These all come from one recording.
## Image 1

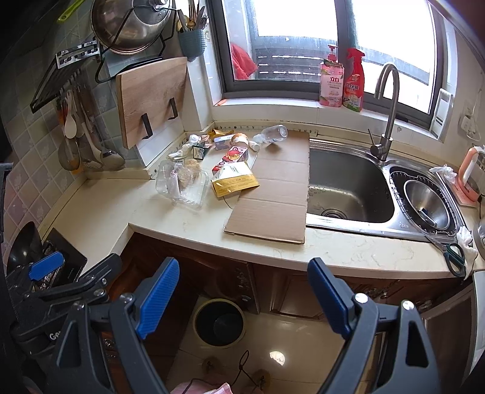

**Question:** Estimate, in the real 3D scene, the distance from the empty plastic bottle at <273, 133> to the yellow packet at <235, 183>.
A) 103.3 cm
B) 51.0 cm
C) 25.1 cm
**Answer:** C

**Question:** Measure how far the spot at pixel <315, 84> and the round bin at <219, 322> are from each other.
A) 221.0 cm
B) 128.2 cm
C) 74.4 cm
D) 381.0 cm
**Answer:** B

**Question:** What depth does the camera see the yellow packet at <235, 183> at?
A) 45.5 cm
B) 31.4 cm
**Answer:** A

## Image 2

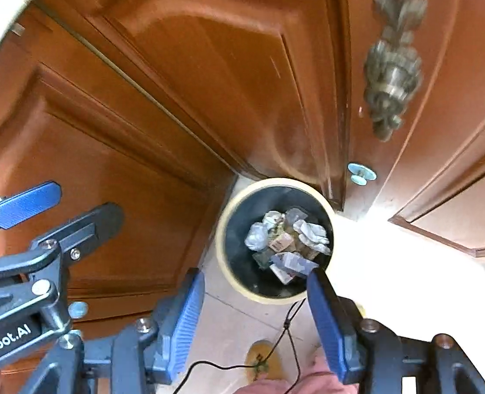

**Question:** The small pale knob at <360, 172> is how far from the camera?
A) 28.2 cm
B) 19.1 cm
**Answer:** A

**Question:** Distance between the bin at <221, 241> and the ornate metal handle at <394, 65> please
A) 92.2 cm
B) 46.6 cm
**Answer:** B

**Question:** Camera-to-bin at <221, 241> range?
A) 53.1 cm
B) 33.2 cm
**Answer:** A

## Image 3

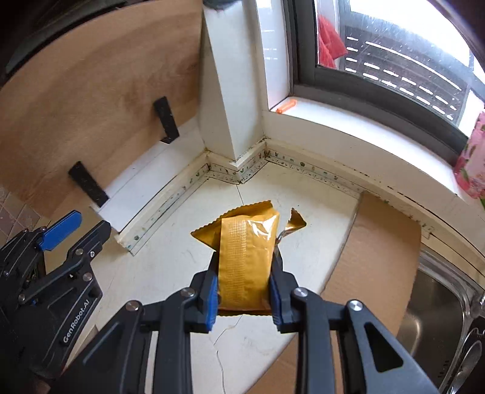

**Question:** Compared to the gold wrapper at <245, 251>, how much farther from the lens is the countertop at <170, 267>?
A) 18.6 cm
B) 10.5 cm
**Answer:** A

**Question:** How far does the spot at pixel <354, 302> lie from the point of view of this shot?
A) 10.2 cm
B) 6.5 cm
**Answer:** B

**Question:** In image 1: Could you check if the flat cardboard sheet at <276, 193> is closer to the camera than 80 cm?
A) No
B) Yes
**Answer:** B

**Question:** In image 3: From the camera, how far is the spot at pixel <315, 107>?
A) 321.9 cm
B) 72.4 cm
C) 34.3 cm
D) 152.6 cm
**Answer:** C

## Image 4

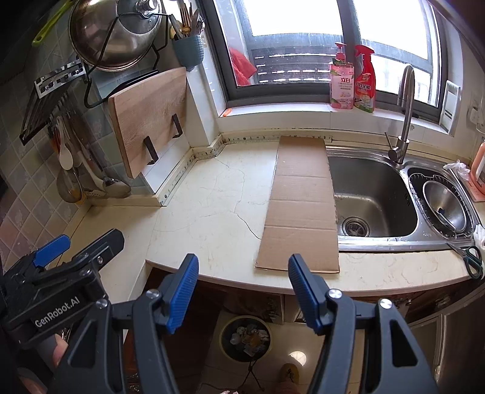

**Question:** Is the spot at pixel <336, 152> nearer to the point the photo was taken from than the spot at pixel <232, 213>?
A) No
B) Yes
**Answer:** A

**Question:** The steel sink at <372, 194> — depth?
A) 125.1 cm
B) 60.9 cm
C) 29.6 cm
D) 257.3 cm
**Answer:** B

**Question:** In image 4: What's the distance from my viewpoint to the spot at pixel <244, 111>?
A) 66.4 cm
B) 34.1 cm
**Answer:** A

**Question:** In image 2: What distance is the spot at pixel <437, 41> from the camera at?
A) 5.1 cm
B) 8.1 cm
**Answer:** B

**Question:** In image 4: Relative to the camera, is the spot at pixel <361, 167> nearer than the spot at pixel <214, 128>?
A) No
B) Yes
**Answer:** B

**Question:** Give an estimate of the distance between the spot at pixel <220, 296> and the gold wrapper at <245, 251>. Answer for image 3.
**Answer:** 2.8 cm

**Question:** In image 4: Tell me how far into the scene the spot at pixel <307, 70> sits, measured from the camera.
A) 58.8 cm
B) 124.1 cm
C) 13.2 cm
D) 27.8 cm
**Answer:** A

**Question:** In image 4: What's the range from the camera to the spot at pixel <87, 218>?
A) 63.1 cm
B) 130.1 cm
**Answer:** A

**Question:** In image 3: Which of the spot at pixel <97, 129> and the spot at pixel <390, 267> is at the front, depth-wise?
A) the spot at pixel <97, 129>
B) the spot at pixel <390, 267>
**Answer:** A

